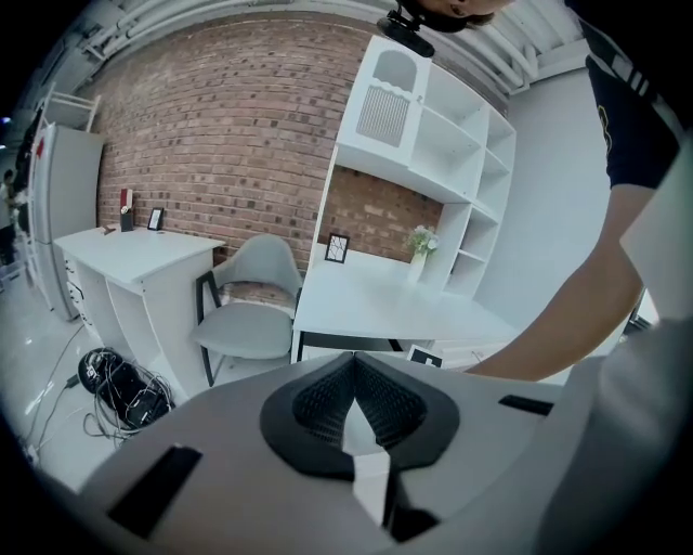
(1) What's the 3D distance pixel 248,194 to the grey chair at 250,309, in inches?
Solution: About 24.7 inches.
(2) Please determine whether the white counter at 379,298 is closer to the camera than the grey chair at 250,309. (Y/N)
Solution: Y.
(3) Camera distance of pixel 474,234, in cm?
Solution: About 91.5 centimeters.
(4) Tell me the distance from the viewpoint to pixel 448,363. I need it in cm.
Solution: About 49.0 centimeters.
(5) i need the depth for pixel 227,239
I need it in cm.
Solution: About 82.3 centimeters.
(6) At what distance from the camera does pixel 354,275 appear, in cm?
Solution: About 74.9 centimeters.
